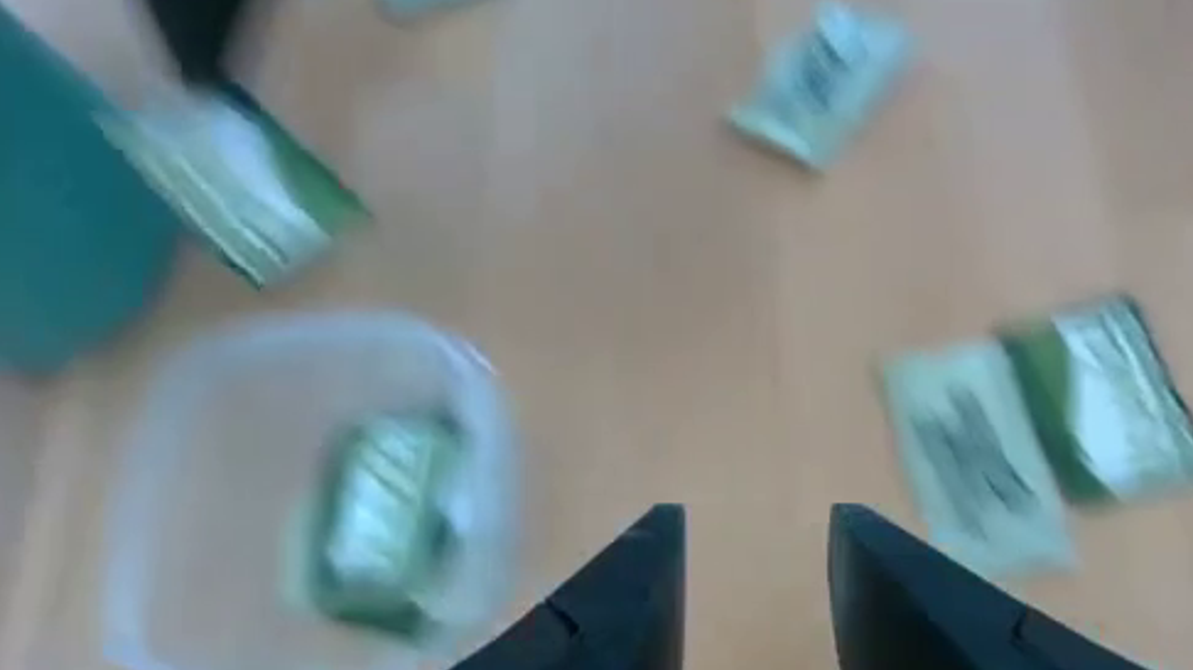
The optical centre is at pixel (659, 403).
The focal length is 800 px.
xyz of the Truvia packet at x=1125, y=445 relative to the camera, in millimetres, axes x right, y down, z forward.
[117, 11, 199]
